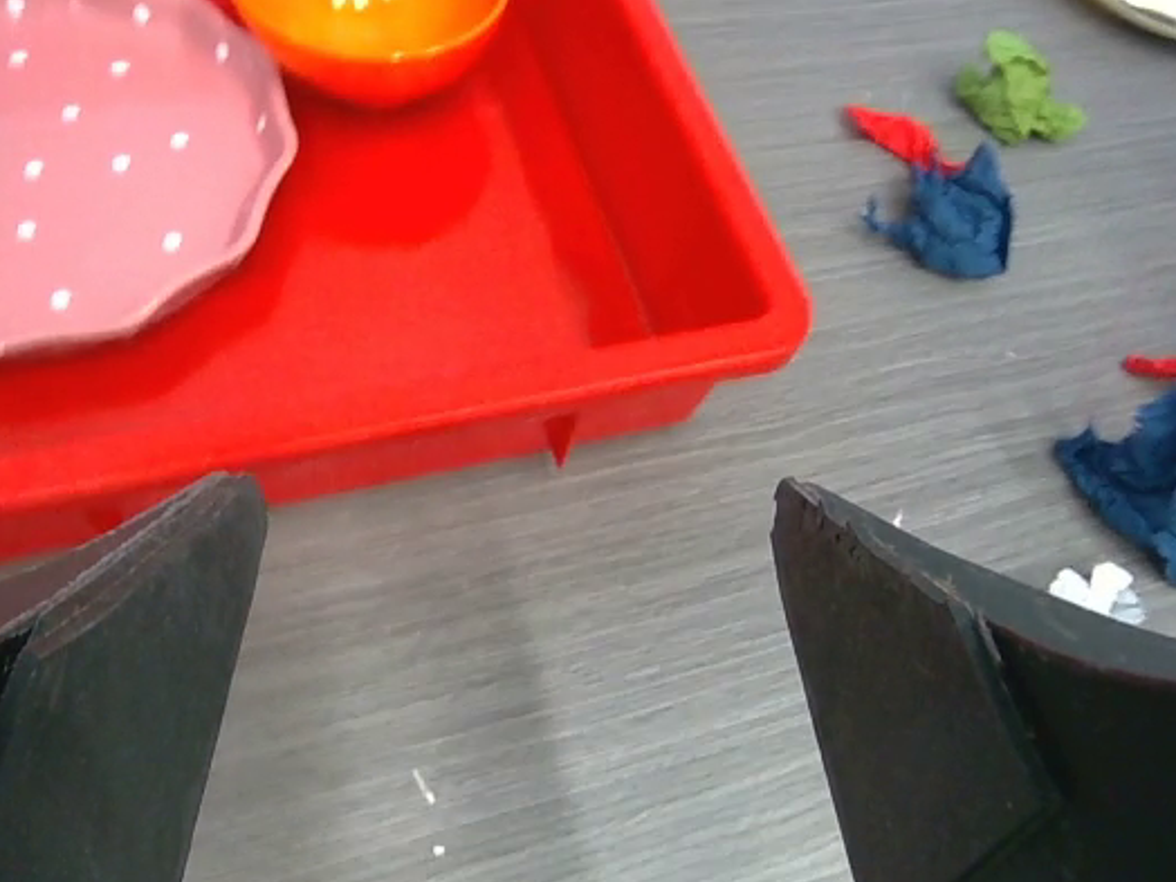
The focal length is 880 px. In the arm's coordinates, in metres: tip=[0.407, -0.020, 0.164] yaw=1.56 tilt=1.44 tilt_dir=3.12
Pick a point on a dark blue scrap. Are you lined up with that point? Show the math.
Dark blue scrap: at (954, 230)
Going straight down, the gripper lands at: (470, 700)
Error right in the image ≈ 0.201 m
Error up in the image ≈ 0.194 m
Image right, in the arm's axes = (cos(yaw), sin(yaw)) = (cos(1.56), sin(1.56)) = (0.011, 1.000)
Image up, in the arm's axes = (-sin(yaw), cos(yaw)) = (-1.000, 0.011)
Move = error right × image right + error up × image up = 0.201 × (0.011, 1.000) + 0.194 × (-1.000, 0.011) = (-0.192, 0.203) m
Target = tip + move = (0.407, -0.020) + (-0.192, 0.203) = (0.215, 0.183) m
Length of the move = √((-0.192)² + 0.203²) = 0.279 m
Lined up (within 0.02 m)? 0.279 ≥ 0.02, so no
